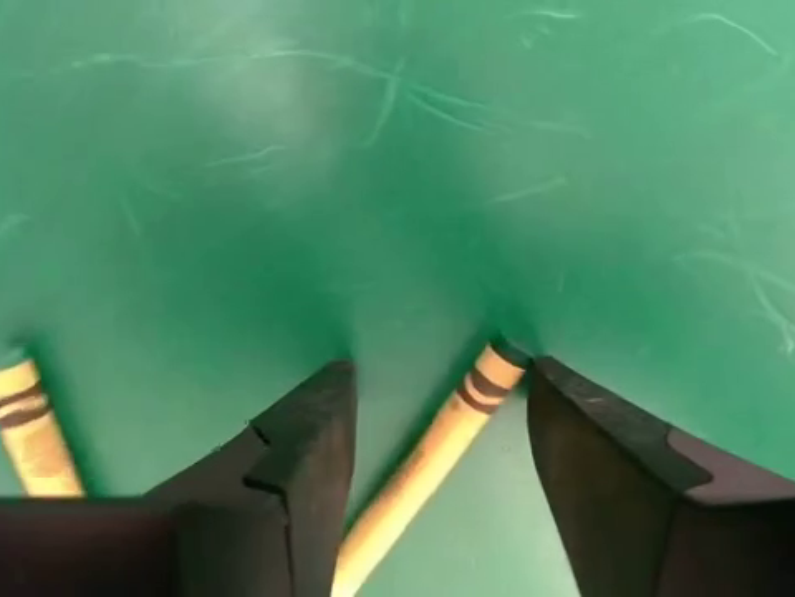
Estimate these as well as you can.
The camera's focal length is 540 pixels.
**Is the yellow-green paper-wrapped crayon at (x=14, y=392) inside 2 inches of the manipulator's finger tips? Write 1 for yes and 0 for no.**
0

